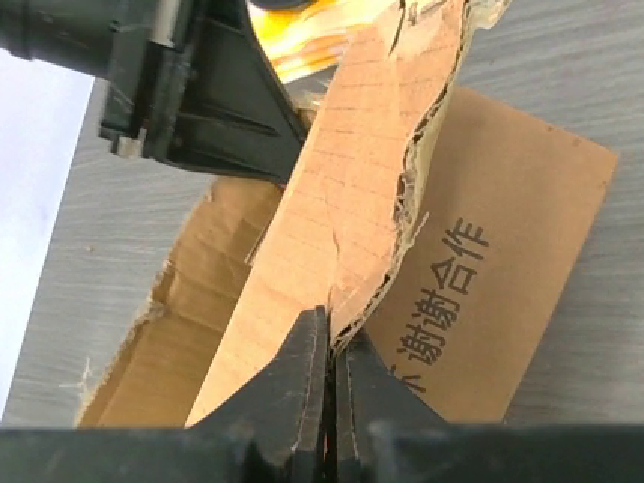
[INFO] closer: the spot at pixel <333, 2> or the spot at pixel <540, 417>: The spot at pixel <540, 417>
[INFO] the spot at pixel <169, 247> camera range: 49.3 cm
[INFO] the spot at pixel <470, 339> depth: 18.1 cm
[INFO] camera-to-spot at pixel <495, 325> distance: 18.3 cm
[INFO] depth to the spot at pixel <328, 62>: 43.8 cm
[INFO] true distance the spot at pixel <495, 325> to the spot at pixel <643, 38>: 20.6 cm
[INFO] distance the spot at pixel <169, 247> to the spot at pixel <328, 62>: 19.7 cm
